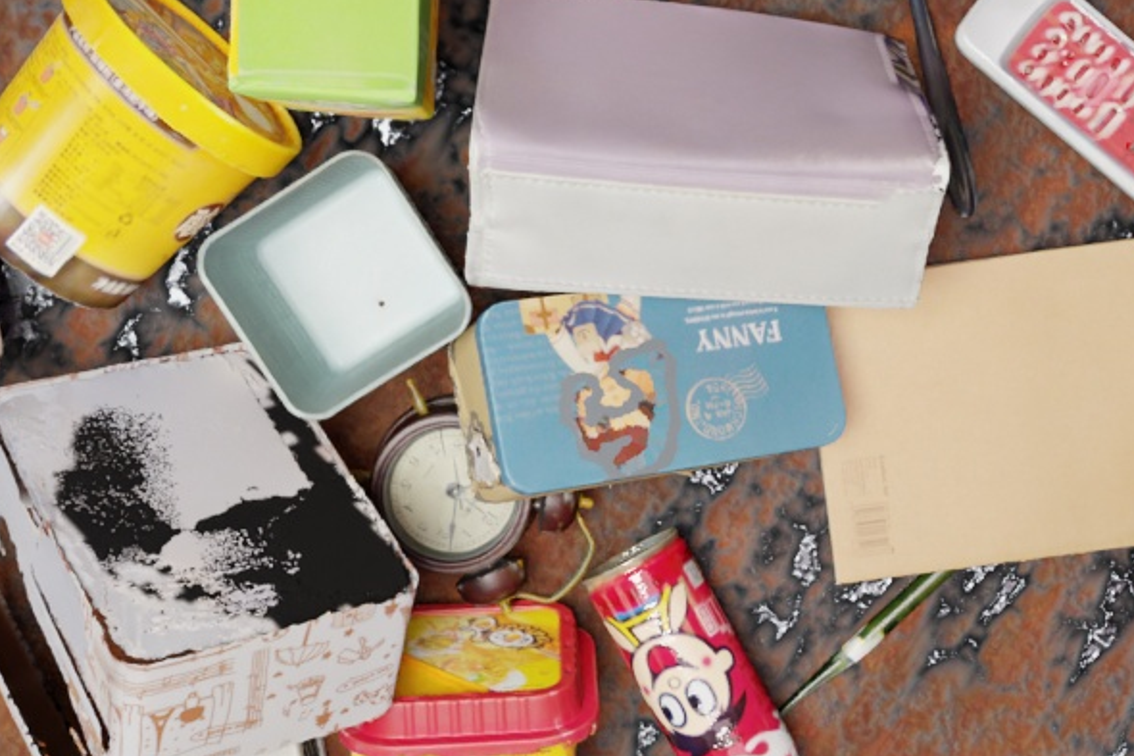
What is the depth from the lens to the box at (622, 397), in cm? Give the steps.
Edges: (459, 415), (835, 350)
True span parallel to the image plane ≈ 17.3 cm
Span in pixels = √((835 − 459)² + (415 − 350)²) = 382 px
Focal length ≈ 1760 px
Depth = focal length × true span ÷ span in pixels = 1760 × 17.3 ÷ 382 = 79.7 cm
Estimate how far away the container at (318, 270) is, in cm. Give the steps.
Edges: (278, 192), (398, 376)
True span parallel to the image plane ≈ 9.8 cm
Span in pixels = √((398 − 278)² + (376 − 192)²) = 220 px
Depth = focal length × true span ÷ span in pixels = 1760 × 9.8 ÷ 220 = 78.4 cm
